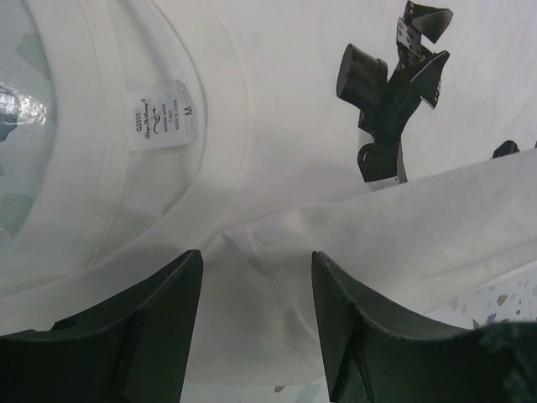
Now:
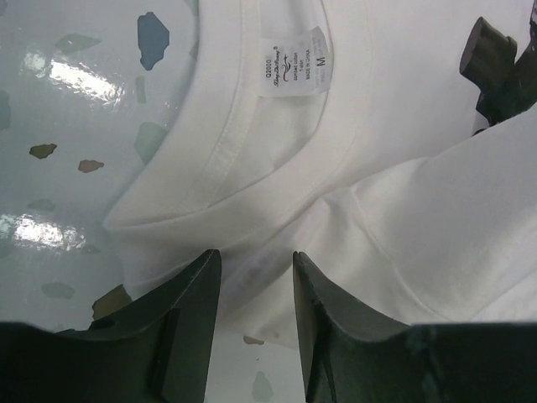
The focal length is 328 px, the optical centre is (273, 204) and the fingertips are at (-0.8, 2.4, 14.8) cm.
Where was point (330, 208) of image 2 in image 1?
[227, 245]
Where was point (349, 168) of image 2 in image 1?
[237, 209]
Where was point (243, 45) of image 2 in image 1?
[107, 102]
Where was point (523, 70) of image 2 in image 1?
[397, 86]
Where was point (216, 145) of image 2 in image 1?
[90, 207]
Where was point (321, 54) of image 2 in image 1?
[187, 103]
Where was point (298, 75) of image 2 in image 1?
[168, 126]
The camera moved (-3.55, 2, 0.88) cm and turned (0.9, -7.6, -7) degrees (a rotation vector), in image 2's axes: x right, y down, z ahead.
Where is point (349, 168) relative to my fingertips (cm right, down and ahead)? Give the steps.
Match in image 1: (237, 209)
Lens distortion: small
With the camera's turn undone = (237, 209) rotated by (-0.9, 7.6, 7) degrees = (280, 212)
Shift in x = 280 − 349 = -69 px
Pixels from centre = 280 − 273 = 7 px
Depth = (focal length × move right − pixels from centre × move ahead) / shift = (328 × (-3.55) − 7 × 0.88) / (-69) = (-1164.4 − 6.16) / (-69) = -1170.56 / (-69) = 17.0 cm
Right of the camera = (x − centre x) × depth / focal length = (349 − 273) × 17.0 / 328 = 3.9 cm
Down from the camera = (y − centre y) × depth / focal length = (168 − 204) × 17.0 / 328 = -1.9 cm
Offset = (right, down, depth) − fingertips = (3.9, -1.9, 17.0) − (-0.8, 2.4, 14.8) = (4.7, -4.3, 2.2) cm
Is that point where the fingertips would close? no
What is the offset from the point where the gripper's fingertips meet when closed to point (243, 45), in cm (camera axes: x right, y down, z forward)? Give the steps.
Match in image 1: (107, 102)
Lens distortion: small
With the camera's turn undone = (107, 102) rotated by (-0.9, 7.6, 7) degrees = (171, 97)
Shift in x = 171 − 243 = -72 px
Pixels from centre = 171 − 273 = -102 px
Depth = (focal length × move right − pixels from centre × move ahead) / shift = (328 × (-3.55) − (-102) × 0.88) / (-72) = (-1164.4 − (-89.76)) / (-72) = -1074.64 / (-72) = 14.9 cm
Right of the camera = (x − centre x) × depth / focal length = (243 − 273) × 14.9 / 328 = -1.4 cm
Down from the camera = (y − centre y) × depth / focal length = (45 − 204) × 14.9 / 328 = -7.2 cm
Offset = (right, down, depth) − fingertips = (-1.4, -7.2, 14.9) − (-0.8, 2.4, 14.8) = (-0.6, -9.6, 0.1) cm
Is that point where the fingertips would close? no
